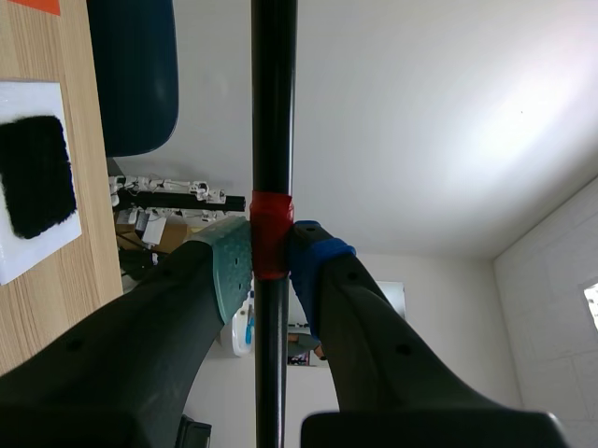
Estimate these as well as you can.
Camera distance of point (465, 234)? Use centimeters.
240.4 cm
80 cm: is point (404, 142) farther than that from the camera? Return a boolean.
True
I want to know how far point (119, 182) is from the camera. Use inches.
70.7 in
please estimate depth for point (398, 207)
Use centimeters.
218.7 cm
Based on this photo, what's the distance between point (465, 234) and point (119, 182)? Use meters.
2.090 m
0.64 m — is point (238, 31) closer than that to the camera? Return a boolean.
False
